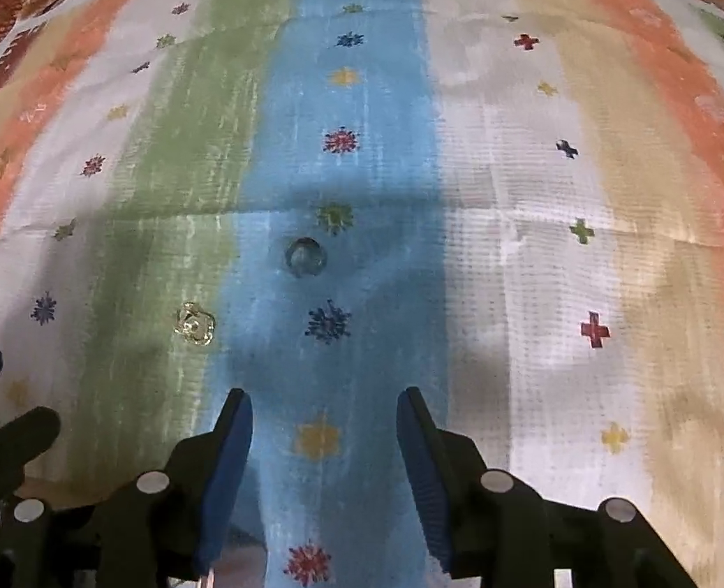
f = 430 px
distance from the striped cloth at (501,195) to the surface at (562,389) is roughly 4.4 in
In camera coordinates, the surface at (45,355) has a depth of 8.3 in.
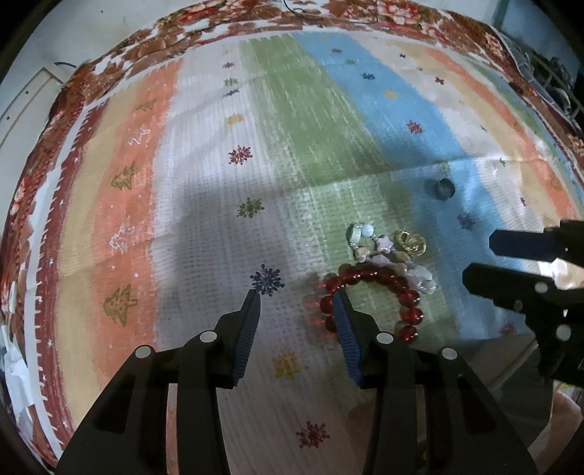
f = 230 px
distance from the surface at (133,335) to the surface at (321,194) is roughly 7.5 in
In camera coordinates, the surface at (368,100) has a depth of 8.6 in.
